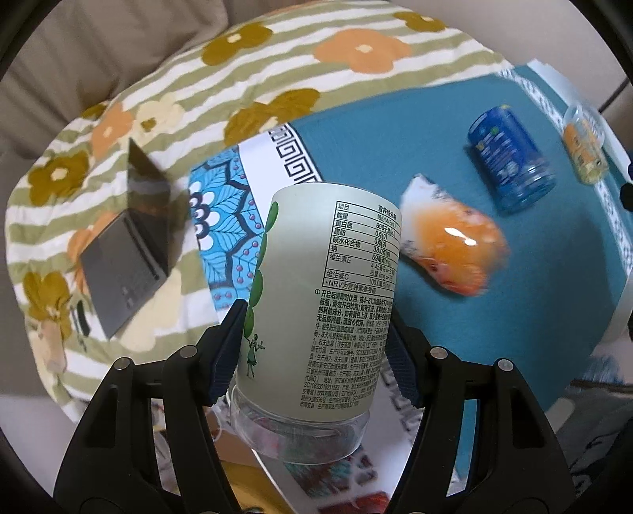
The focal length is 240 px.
Could you work out the distance between the blue cup at x=510, y=162 and the pale green cup at x=321, y=301? Reply in plain English.
Answer: I'd say 20.0 cm.
does the pale green cup at x=321, y=301 sit further than 3 cm away from the lens
Reply YES or NO.
Answer: YES
how far is the point at x=266, y=374 from the open laptop at x=127, y=253 in real life
Reply in plain English.
Answer: It comes to 56.1 cm.
Check: the open laptop at x=127, y=253 nearer than 91 cm to camera? Reply YES or NO.
Answer: YES
Seen from the camera, which is farther off, the blue cup at x=510, y=162 or the point at x=293, y=239? Reply in plain English.
Answer: The blue cup at x=510, y=162, by depth.
